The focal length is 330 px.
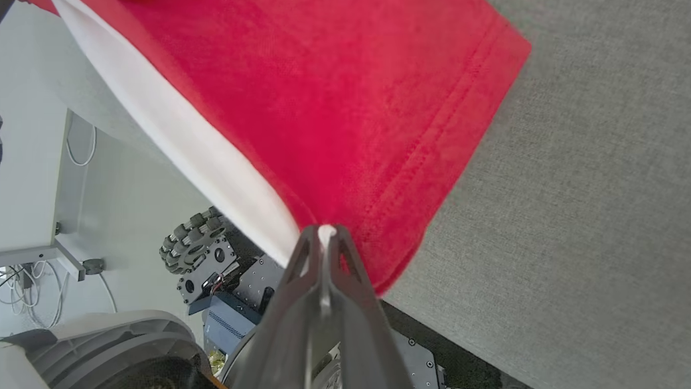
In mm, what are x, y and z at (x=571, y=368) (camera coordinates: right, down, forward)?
(107, 82, 153)

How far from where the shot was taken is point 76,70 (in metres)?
0.329

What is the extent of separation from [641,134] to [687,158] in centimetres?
1.9

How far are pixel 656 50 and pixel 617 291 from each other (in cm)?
10.0

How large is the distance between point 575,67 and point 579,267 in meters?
0.087

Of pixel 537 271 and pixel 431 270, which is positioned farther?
pixel 431 270

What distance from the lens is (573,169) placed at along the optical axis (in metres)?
0.138

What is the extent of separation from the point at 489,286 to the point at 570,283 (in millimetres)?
34

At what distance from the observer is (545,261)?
0.149 metres

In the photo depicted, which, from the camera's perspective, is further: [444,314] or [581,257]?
[444,314]

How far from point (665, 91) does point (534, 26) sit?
0.057 meters

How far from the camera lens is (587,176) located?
0.136 metres

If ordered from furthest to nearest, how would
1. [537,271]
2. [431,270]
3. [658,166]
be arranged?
[431,270] > [537,271] > [658,166]

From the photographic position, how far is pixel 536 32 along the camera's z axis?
0.139 m

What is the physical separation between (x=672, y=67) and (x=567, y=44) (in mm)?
39

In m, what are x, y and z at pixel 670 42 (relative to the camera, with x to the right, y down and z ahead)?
(0.126, -0.059, 0.120)

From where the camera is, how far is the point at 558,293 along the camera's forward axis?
0.149m

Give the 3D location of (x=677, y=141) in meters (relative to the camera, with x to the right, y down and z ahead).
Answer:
(0.130, -0.021, 0.123)

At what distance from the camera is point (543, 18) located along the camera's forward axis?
0.138 meters

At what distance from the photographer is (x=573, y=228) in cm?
14.1

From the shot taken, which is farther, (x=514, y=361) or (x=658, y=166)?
(x=514, y=361)

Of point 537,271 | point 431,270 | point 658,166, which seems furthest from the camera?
point 431,270

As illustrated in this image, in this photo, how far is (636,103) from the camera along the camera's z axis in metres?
0.128
